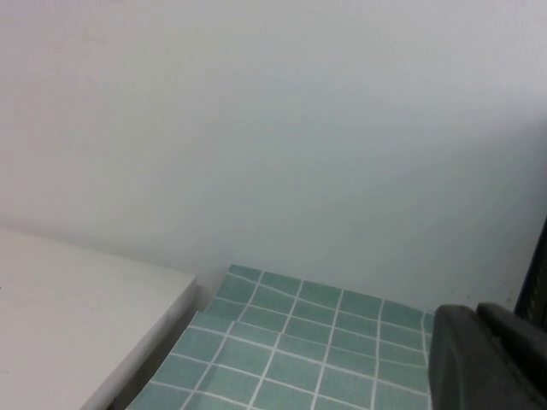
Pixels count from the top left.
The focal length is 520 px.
**Question:** Estimate depth: the white ledge at pixel (68, 316). Answer in a sentence.
**Answer:** It's roughly 44.7 centimetres from the lens.

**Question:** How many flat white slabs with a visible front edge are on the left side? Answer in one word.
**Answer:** One

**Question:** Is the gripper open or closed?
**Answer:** Can't tell from this view.

**Question:** Which is at a greater distance from the camera, pixel (60, 349) or pixel (259, 248)? Answer in a sentence.
**Answer:** It's pixel (259, 248).

**Question:** Please compare the spot at pixel (290, 341) and pixel (167, 200) and say which is nearer to the camera. Tell me briefly.
**Answer:** the spot at pixel (290, 341)

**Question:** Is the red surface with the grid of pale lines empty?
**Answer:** The gridded surface is green, not red, and looks empty.

